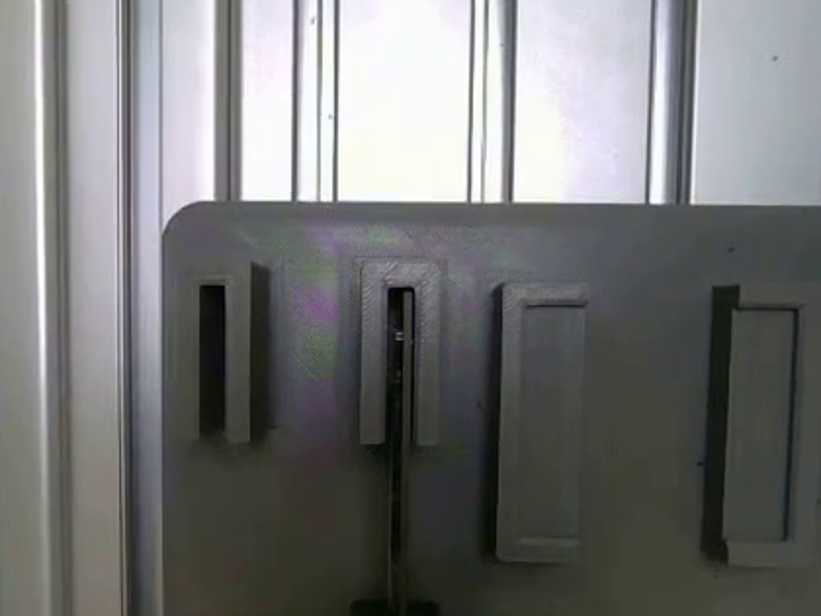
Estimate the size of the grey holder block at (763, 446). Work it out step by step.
Real size ≈ 5.8 cm
Edges: (757, 566), (772, 283)
Size in pixels = √((772 - 757)² + (566 - 283)²) = 283 px
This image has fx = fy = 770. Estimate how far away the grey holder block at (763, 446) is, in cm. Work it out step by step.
Depth = focal length × real size / size in pixels = 770 × 5.8 / 283 = 15.8 cm
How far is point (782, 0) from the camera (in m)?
0.168
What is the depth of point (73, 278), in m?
0.178
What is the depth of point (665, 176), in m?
0.172
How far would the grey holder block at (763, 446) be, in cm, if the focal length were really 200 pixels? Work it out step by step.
Depth = focal length × real size / size in pixels = 200 × 5.8 / 283 = 4.1 cm
